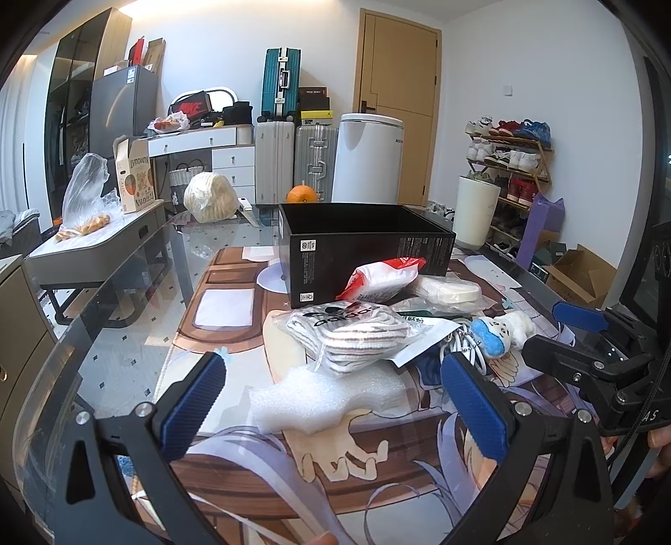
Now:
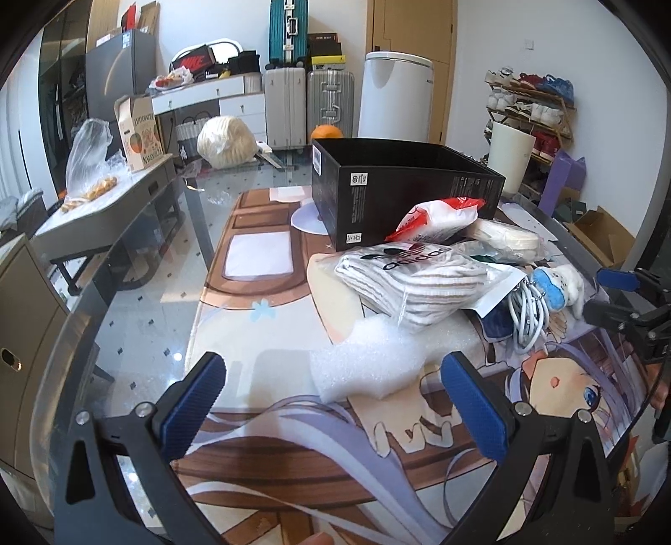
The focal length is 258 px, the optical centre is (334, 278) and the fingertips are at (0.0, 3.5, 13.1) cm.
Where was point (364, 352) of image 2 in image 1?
[293, 393]
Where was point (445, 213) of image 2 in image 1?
[385, 273]
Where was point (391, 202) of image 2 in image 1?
[340, 264]
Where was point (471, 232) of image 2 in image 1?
[414, 288]
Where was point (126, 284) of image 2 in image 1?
[112, 322]
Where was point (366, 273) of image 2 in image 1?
[307, 328]
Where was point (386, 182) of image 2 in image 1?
[334, 247]
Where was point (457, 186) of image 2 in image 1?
[404, 246]
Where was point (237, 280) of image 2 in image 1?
[204, 329]
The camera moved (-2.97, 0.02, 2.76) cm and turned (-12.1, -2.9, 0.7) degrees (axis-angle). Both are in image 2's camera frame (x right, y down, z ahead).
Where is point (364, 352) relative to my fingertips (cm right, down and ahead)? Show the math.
In image 1: (293, 393)
Lens distortion: too large to triangulate
Estimated depth: about 11.8 cm
Right of the camera = (x - centre x) * depth / focal length = (364 - 334) * 11.8 / 258 = 1.4 cm
Down from the camera = (y - centre y) * depth / focal length = (352 - 278) * 11.8 / 258 = 3.4 cm
Offset = (right, down, depth) - fingertips = (1.4, 3.4, 11.8) - (0.0, 3.5, 13.1) = (1.4, -0.1, -1.3) cm
Between the fingers? yes
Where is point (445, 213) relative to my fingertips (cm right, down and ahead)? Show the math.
In image 1: (385, 273)
Lens distortion: too large to triangulate
Estimated depth: about 17.2 cm
Right of the camera: about 8.1 cm
Down from the camera: about -4.8 cm
Offset = (right, down, depth) - fingertips = (8.1, -4.8, 17.2) - (0.0, 3.5, 13.1) = (8.1, -8.3, 4.1) cm
Between the fingers? no
